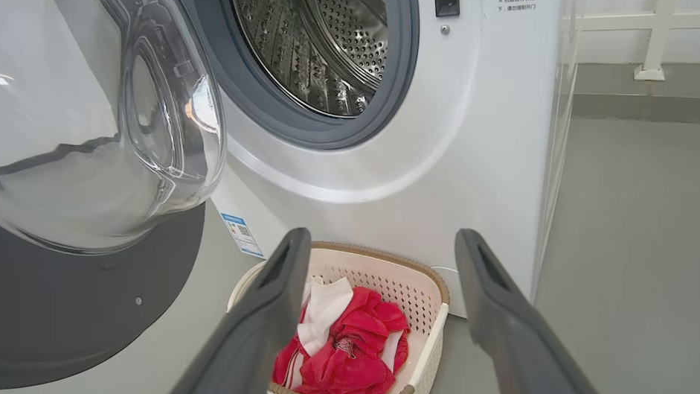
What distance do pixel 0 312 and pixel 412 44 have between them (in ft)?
1.49

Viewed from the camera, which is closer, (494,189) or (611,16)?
(494,189)

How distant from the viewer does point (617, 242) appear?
0.72m

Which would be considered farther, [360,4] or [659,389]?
[360,4]

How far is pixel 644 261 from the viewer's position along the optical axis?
0.67 m

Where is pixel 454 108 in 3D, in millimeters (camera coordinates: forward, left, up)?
(427, -123, 104)

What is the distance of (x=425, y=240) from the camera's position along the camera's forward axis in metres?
0.56

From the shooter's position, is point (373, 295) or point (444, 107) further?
point (373, 295)

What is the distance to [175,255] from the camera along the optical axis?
18.82 inches

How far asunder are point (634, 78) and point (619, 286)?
0.84m

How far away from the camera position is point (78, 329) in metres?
0.34

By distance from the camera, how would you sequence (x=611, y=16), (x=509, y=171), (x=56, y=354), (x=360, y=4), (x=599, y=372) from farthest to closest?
(x=611, y=16), (x=360, y=4), (x=599, y=372), (x=509, y=171), (x=56, y=354)

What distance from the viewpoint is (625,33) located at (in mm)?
1147

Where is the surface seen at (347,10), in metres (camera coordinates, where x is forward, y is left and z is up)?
(0.826, 0.005, 0.417)

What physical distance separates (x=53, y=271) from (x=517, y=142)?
470 millimetres

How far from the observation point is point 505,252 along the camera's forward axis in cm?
48.9

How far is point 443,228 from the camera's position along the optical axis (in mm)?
522

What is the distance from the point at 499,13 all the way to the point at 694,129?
3.595 feet

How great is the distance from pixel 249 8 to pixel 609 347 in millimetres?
827

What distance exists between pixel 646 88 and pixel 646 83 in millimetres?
42

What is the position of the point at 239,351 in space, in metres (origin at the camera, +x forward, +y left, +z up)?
(0.074, 0.022, -0.031)

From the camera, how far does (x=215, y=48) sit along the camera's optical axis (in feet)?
1.97

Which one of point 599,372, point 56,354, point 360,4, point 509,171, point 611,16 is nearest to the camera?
point 56,354
